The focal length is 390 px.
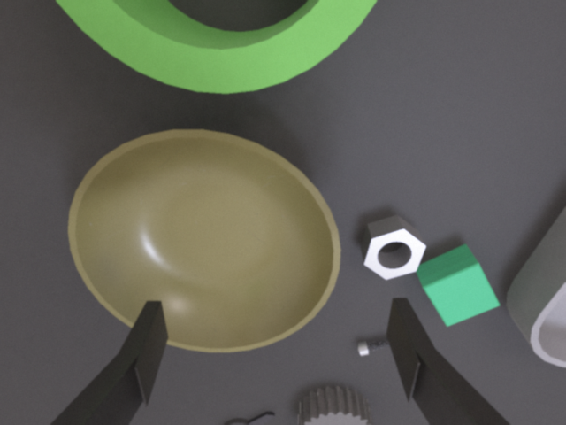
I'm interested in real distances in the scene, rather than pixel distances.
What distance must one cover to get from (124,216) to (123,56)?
0.293 feet

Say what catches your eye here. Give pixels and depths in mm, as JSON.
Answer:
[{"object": "bolt", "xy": [370, 346], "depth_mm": 230}, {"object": "bowl", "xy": [205, 239], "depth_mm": 196}, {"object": "nut", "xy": [397, 258], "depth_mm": 197}, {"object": "block", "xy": [456, 285], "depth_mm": 191}]

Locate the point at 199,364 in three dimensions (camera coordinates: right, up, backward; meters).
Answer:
(-0.053, -0.096, -0.249)

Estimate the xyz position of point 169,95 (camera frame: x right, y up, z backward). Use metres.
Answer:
(-0.048, 0.049, -0.165)

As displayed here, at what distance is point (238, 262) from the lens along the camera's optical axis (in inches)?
7.99

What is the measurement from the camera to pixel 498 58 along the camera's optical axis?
0.155 m

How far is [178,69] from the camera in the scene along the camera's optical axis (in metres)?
0.114

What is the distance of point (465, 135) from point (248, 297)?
130 mm

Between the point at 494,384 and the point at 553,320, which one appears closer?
the point at 553,320

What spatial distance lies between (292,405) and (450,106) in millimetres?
212

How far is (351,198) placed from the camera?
18.8 cm

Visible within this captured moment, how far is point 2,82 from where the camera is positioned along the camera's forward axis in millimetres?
164

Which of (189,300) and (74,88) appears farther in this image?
(189,300)

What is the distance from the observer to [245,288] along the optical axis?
20.8 centimetres

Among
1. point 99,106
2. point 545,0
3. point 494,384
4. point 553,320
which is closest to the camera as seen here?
point 545,0

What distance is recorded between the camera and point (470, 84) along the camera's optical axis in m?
0.160

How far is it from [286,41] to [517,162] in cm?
12.7

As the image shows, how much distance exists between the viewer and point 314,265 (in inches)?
7.31
